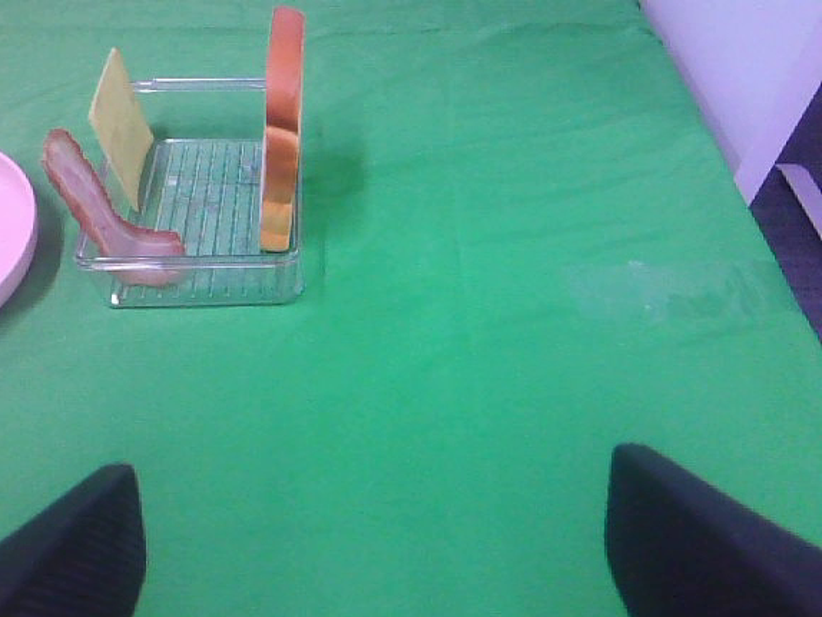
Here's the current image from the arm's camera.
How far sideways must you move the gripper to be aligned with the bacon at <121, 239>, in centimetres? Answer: left 14.6 cm
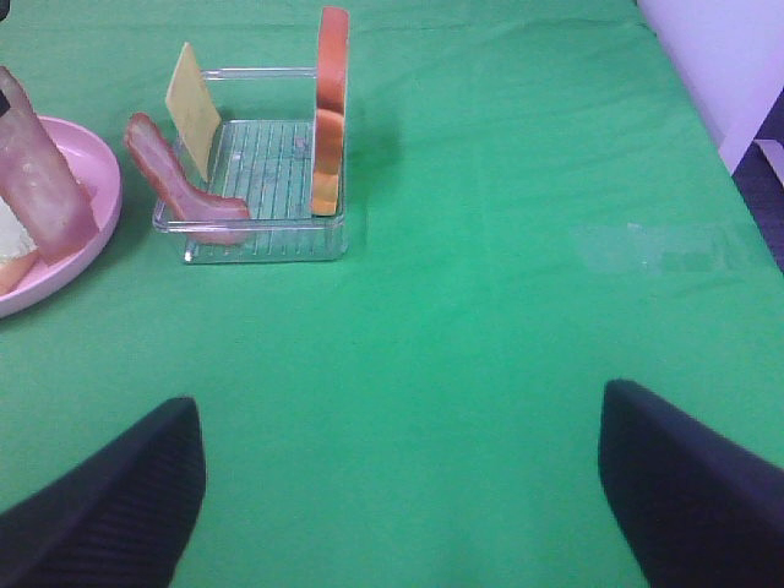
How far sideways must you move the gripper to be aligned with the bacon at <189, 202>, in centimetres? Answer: left 14.1 cm
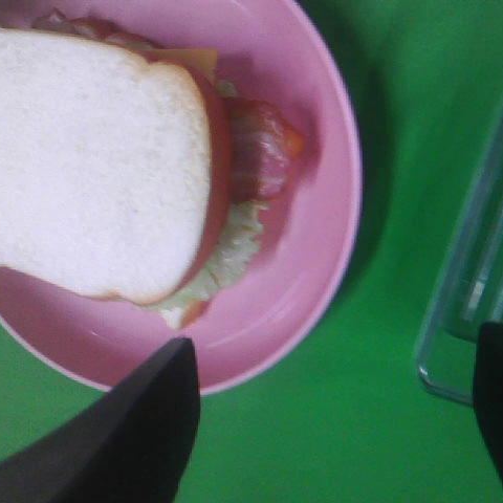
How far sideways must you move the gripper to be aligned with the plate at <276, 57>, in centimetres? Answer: left 1.9 cm
